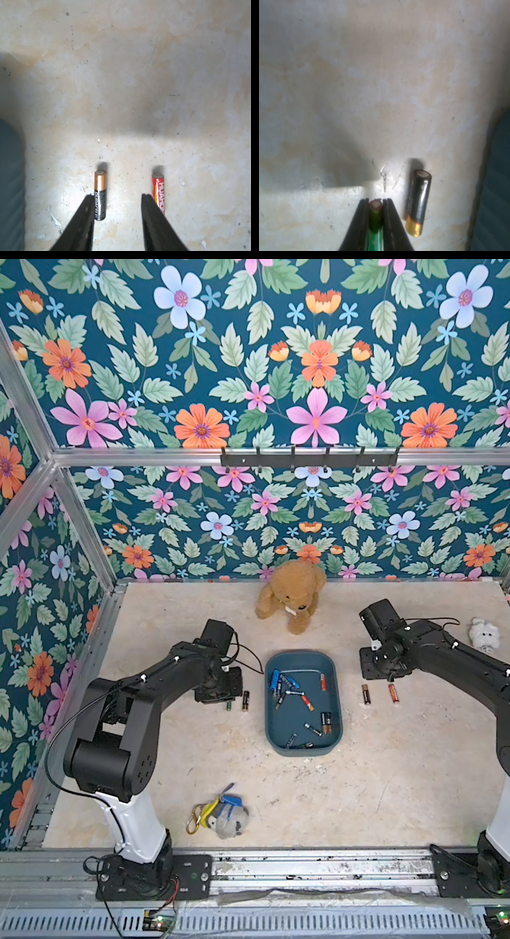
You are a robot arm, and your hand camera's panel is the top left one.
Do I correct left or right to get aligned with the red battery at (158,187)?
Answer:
I'd say right.
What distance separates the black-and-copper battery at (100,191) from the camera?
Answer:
5.9 in, roughly.
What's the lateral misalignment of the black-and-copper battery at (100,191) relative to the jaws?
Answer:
0.6 in left, approximately.
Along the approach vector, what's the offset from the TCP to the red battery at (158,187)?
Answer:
Close to 1.8 in.
